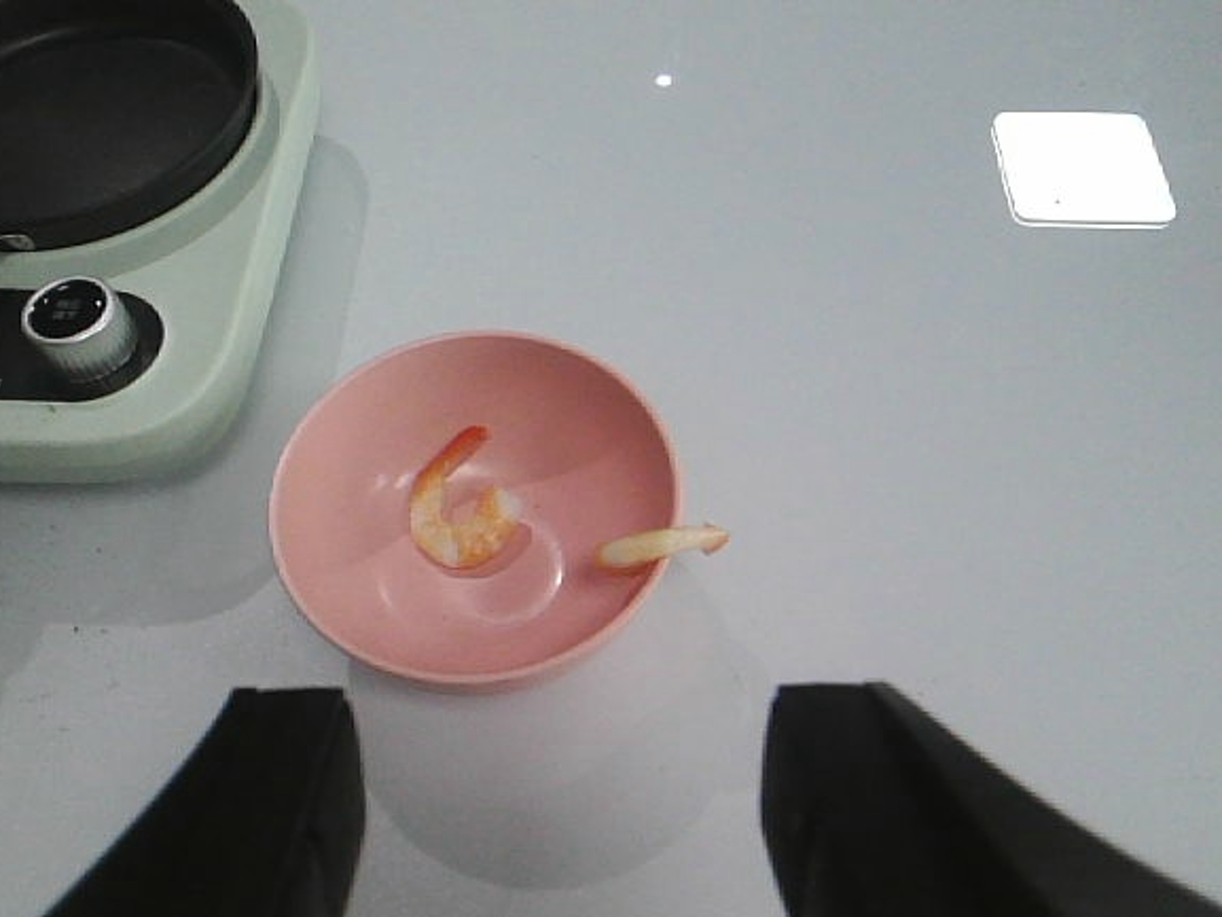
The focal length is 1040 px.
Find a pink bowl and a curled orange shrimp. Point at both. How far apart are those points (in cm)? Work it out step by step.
Pink bowl: at (579, 445), depth ~ 38.9 cm
Curled orange shrimp: at (456, 545), depth ~ 38.6 cm
Difference across the image ~ 5.9 cm
Depth difference = 38.9 - 38.6 = 0.3 cm
Straight-line distance = sqrt(difference across the image**2 + depth difference**2) = sqrt(5.9**2 + 0.3**2) = 5.9 cm
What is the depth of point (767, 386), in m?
0.432
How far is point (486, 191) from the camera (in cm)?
49.6
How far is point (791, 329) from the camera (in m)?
0.447
